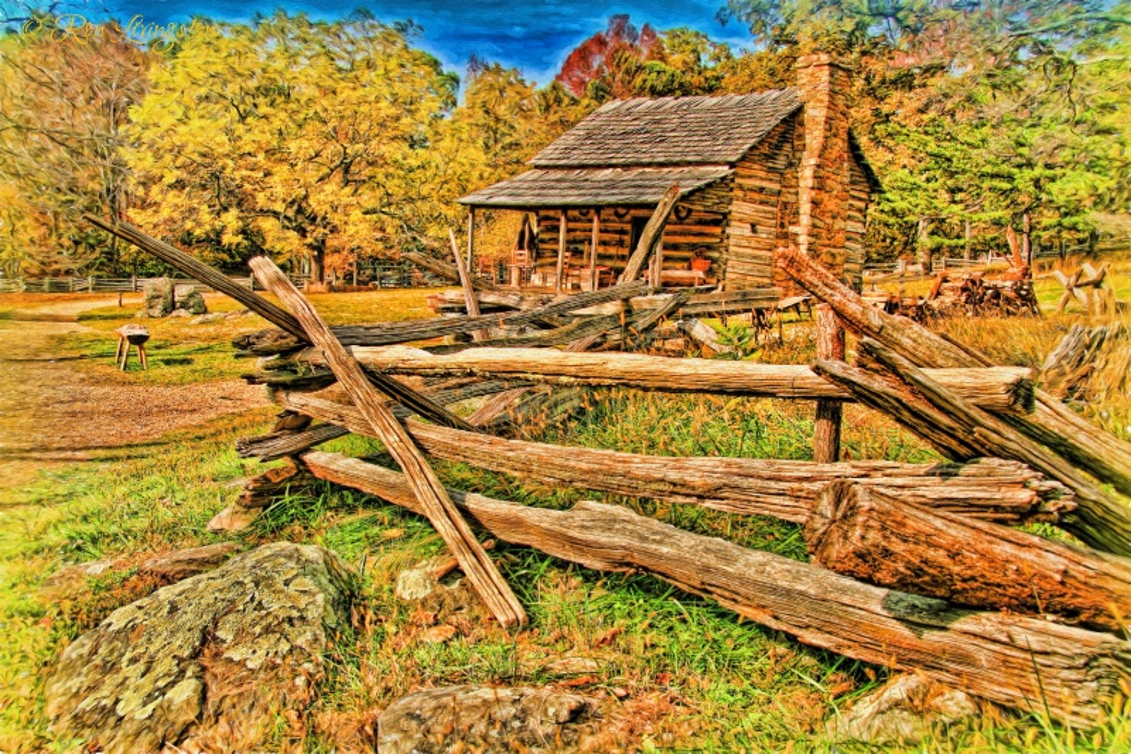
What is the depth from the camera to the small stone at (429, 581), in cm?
324.8
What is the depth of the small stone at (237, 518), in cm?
417.6
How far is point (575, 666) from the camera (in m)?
2.643
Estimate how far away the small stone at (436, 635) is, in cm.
295.1
